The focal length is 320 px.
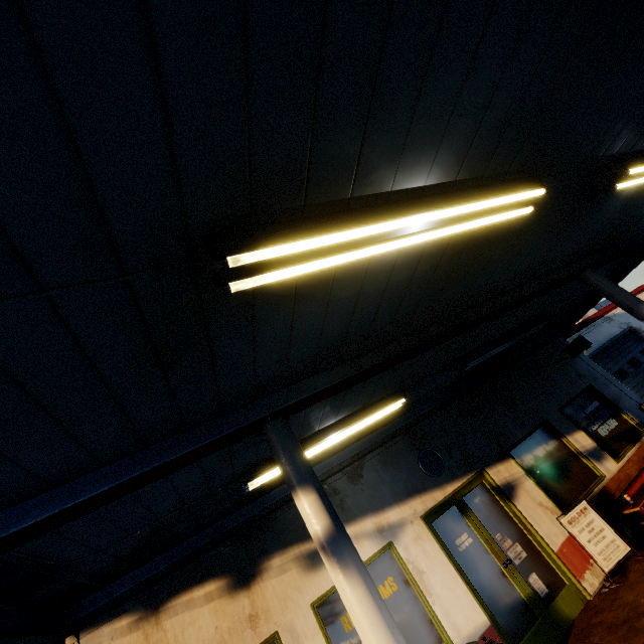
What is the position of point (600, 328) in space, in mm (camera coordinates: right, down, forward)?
(10700, 252, 12383)

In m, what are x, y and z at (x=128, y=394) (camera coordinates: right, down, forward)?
(-1.33, 0.50, 2.21)

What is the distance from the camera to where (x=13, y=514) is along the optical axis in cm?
234

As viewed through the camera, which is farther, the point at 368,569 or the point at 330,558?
the point at 368,569

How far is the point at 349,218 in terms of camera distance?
1.97 m

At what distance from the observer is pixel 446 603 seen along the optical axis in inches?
214

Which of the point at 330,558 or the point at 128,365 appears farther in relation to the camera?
the point at 330,558

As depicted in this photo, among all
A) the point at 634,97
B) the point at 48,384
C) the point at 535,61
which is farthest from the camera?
the point at 634,97

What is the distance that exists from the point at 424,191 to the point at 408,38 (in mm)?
971

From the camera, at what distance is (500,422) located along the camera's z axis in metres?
7.94

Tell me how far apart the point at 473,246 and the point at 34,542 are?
504 centimetres

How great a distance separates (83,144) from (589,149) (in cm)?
421

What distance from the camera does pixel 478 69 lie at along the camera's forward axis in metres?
1.85

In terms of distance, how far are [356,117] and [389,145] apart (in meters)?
0.32

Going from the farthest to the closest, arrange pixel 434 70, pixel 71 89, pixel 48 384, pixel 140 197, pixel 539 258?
pixel 539 258 > pixel 48 384 > pixel 434 70 > pixel 140 197 > pixel 71 89

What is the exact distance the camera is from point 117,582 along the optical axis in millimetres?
4895

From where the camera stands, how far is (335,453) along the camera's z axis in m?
6.60

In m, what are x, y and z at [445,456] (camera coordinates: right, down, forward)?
(2.74, 2.99, 7.16)

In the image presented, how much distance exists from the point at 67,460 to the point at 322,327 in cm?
217

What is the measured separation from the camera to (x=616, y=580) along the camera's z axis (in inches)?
227

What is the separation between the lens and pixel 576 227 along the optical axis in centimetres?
464

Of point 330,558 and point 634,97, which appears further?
point 634,97

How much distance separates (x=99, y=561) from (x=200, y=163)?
16.6 feet
